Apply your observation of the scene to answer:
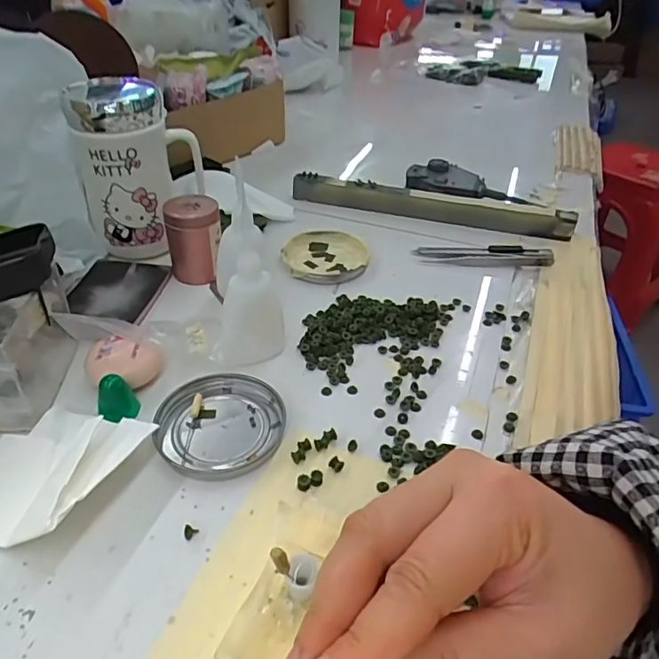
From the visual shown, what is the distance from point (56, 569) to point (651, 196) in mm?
1787

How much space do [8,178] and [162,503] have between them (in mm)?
340

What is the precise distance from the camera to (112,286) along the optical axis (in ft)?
1.433

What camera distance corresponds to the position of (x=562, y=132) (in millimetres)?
802

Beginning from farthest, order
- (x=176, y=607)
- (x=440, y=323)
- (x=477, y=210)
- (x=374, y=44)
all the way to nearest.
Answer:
(x=374, y=44) > (x=477, y=210) > (x=440, y=323) > (x=176, y=607)

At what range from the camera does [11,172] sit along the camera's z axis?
0.457 metres

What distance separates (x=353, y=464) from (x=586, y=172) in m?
0.567

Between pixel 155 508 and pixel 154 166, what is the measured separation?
0.292 meters

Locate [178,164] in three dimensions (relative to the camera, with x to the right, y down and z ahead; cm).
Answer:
(-13.9, -15.2, 48.5)

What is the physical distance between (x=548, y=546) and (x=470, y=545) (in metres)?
0.029

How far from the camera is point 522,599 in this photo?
0.164m

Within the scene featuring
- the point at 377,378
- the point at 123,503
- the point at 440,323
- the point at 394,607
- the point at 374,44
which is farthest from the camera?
the point at 374,44

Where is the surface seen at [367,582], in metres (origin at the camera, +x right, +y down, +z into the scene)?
(0.011, 0.076, 0.159)

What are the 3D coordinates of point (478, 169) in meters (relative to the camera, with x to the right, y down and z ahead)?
(0.367, -0.395, 1.297)

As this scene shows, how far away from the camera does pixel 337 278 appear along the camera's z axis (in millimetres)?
464

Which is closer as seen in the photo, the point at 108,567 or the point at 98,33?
the point at 108,567

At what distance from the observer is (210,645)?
9.28 inches

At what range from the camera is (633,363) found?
0.987 metres

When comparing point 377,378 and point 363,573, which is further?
point 377,378

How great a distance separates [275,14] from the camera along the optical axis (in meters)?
0.984

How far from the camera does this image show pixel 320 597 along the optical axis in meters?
0.158

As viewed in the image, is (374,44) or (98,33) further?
(374,44)

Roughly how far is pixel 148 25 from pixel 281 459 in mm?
650
